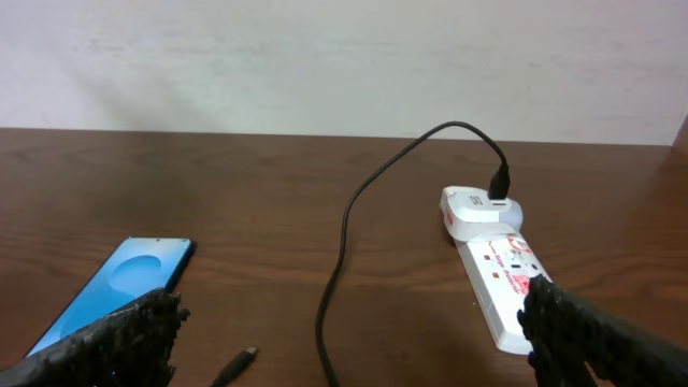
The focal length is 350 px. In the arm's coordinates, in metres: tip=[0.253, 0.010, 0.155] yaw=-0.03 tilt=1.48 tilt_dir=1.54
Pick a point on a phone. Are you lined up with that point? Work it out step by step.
Phone: pixel (144, 267)
Where the gripper would land, going straight down: below the image
Error right in the image ≈ -0.184 m
Error up in the image ≈ 0.180 m
Image right, in the arm's axes = (cos(yaw), sin(yaw)) = (cos(-0.03), sin(-0.03)) = (1.000, -0.030)
Image up, in the arm's axes = (-sin(yaw), cos(yaw)) = (0.030, 1.000)
Move = error right × image right + error up × image up = -0.184 × (1.000, -0.030) + 0.180 × (0.030, 1.000) = (-0.179, 0.186) m
New position = tip + move = (0.253, 0.010) + (-0.179, 0.186) = (0.074, 0.196) m
Length of the move = √((-0.179)² + 0.186²) = 0.258 m
Lined up (within 0.02 m)? 0.258 ≥ 0.02, so no
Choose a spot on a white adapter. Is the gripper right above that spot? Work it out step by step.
White adapter: pixel (484, 220)
Where the gripper would land, going straight down: below the image
Error right in the image ≈ 0.133 m
Error up in the image ≈ 0.206 m
Image right, in the arm's axes = (cos(yaw), sin(yaw)) = (cos(-0.03), sin(-0.03)) = (1.000, -0.030)
Image up, in the arm's axes = (-sin(yaw), cos(yaw)) = (0.030, 1.000)
Move = error right × image right + error up × image up = 0.133 × (1.000, -0.030) + 0.206 × (0.030, 1.000) = (0.139, 0.202) m
New position = tip + move = (0.253, 0.010) + (0.139, 0.202) = (0.392, 0.212) m
Length of the move = √(0.139² + 0.202²) = 0.245 m
Lined up (within 0.02 m)? 0.245 ≥ 0.02, so no
